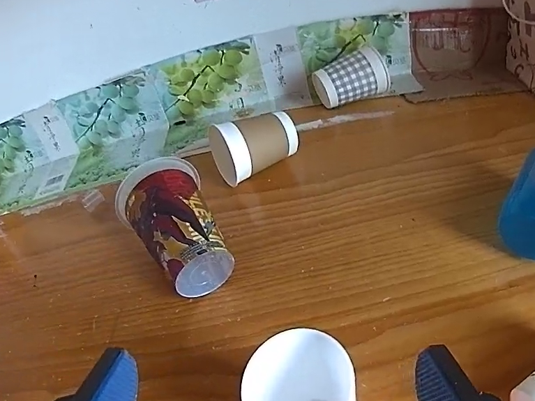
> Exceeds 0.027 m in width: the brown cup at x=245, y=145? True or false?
True
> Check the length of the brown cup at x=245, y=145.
0.093 m
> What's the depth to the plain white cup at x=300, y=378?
0.227 m
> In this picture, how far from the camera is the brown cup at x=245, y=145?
0.434 m
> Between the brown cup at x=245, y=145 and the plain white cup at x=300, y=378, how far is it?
0.272 m
